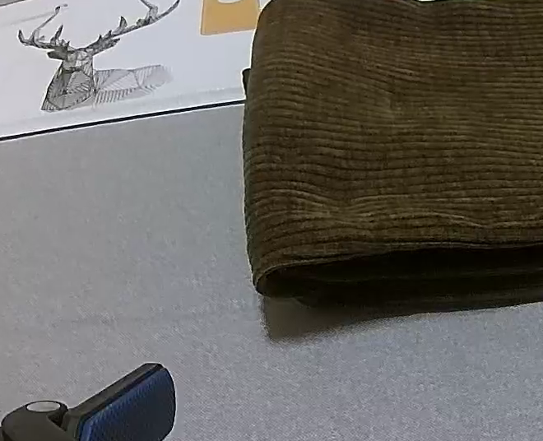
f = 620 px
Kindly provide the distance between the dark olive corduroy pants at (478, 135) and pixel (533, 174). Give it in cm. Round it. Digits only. 4
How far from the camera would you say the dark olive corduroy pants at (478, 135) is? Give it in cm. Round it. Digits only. 35
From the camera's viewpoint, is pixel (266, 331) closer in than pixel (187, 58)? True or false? True.
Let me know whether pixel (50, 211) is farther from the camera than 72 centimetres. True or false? False.
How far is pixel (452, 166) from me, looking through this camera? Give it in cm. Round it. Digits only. 34
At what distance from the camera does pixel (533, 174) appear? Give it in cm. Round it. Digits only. 32
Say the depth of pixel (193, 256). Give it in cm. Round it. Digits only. 37
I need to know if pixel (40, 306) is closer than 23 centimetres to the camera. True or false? False.
